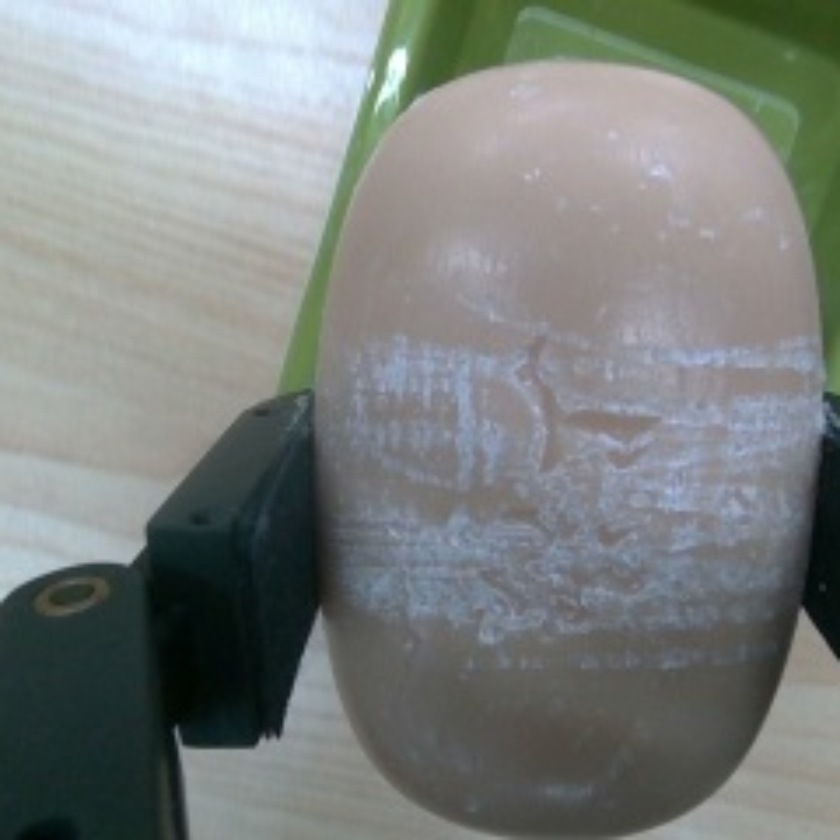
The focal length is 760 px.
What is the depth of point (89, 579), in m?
0.065
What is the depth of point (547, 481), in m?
0.070
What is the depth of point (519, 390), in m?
0.068
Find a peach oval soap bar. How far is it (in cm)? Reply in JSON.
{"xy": [568, 379], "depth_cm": 6.7}
